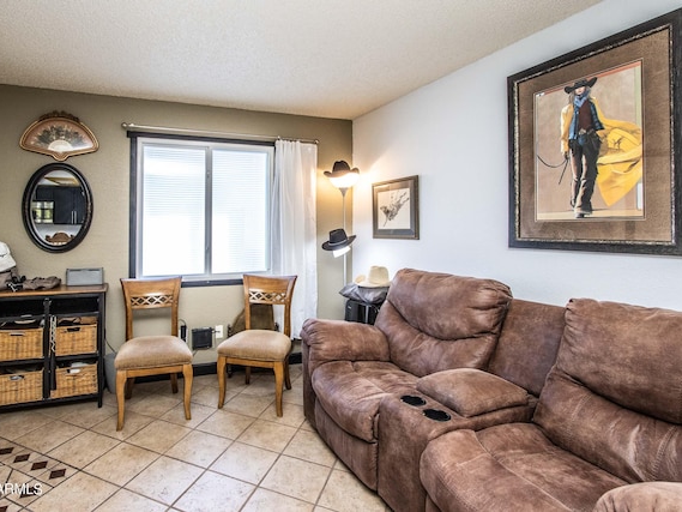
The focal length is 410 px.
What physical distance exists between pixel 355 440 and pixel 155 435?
143cm

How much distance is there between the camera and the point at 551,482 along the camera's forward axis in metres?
1.39

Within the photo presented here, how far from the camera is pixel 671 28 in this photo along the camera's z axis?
174 cm

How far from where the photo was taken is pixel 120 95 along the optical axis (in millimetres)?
3499

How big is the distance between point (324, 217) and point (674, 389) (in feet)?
10.8

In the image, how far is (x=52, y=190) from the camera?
11.1 feet

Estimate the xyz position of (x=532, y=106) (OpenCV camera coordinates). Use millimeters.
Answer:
(1123, -878, 2373)

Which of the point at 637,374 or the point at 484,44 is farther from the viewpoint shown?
the point at 484,44

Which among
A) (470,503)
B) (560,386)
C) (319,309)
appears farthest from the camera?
(319,309)

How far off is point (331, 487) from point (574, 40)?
2725 mm

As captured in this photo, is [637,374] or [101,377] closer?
[637,374]

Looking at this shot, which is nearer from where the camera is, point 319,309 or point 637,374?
point 637,374

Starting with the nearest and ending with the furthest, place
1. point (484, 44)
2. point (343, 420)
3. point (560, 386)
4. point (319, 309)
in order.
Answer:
point (560, 386) < point (343, 420) < point (484, 44) < point (319, 309)

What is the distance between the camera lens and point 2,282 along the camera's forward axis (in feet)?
10.0

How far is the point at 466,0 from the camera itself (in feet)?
6.83

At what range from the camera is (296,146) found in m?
4.04

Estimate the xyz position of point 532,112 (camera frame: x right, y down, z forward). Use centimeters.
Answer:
(112, -84, 238)

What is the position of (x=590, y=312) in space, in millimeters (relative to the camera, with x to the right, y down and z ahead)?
(1085, 245, 1763)

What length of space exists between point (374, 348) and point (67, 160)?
9.77 ft

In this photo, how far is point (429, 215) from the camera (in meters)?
3.24

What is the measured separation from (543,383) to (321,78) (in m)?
2.57

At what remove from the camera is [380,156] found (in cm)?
389

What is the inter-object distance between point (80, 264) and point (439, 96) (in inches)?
129
